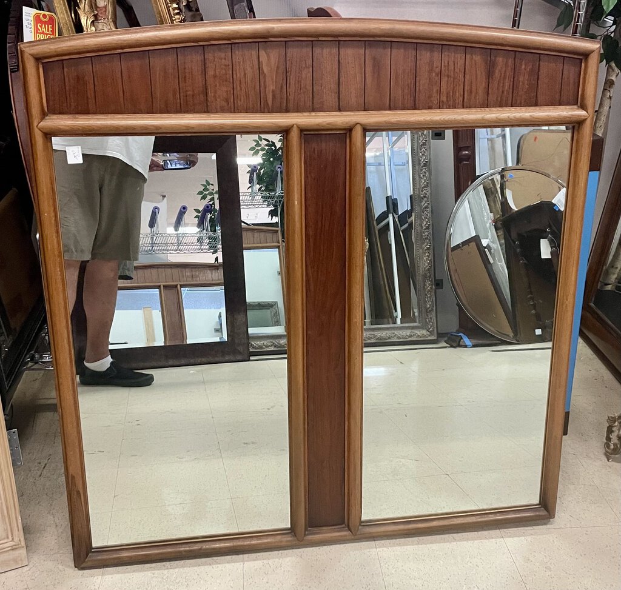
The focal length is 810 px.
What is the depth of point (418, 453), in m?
1.810
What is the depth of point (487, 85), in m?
1.602
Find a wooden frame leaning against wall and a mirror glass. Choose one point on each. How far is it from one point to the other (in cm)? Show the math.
Wooden frame leaning against wall: pixel (319, 145), depth ~ 159.1 cm
Mirror glass: pixel (177, 330), depth ~ 170.6 cm
Offset in the image plane ~ 47.3 cm
Depth offset = 170.6 - 159.1 = 11.5 cm
Total distance = sqrt(offset in the image plane**2 + depth offset**2) = sqrt(47.3**2 + 11.5**2) = 48.7 cm
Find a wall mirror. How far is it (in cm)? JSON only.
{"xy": [324, 292], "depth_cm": 165.9}
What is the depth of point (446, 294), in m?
1.739
